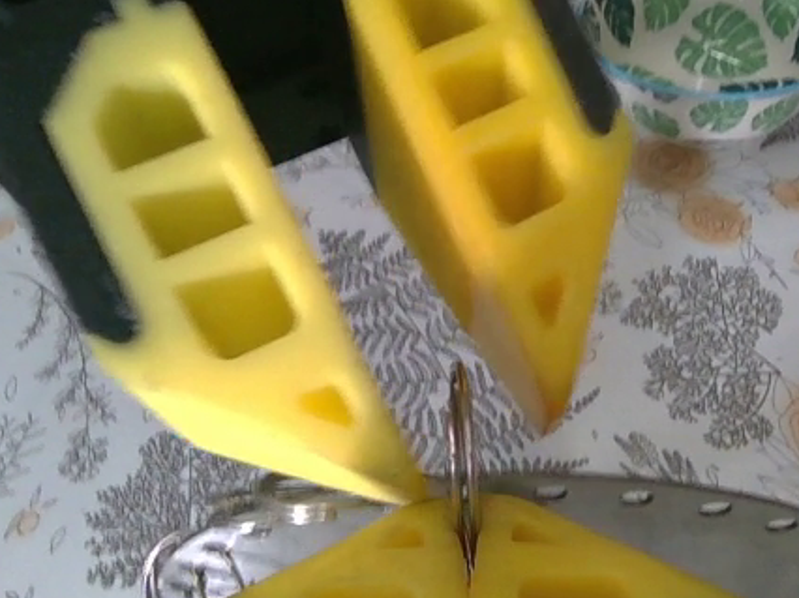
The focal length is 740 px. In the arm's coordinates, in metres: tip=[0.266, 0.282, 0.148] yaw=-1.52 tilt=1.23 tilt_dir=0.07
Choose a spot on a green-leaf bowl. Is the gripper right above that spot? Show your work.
Green-leaf bowl: at (724, 44)
Going straight down, the gripper lands: below the picture
Gap right in the picture ~ 0.130 m
Gap up in the picture ~ 0.296 m
Picture right, in the arm's axes = (cos(yaw), sin(yaw)) = (cos(-1.52), sin(-1.52)) = (0.051, -0.999)
Picture up, in the arm's axes = (-sin(yaw), cos(yaw)) = (0.999, 0.051)
Move = gap right * picture right + gap up * picture up = 0.130 * (0.051, -0.999) + 0.296 * (0.999, 0.051) = (0.302, -0.115) m
New position = tip + move = (0.266, 0.282) + (0.302, -0.115) = (0.568, 0.167) m
Length of the move = sqrt(0.302**2 + (-0.115)**2) = 0.323 m
Lined up (within 0.02 m)? 0.323 >= 0.02, so no
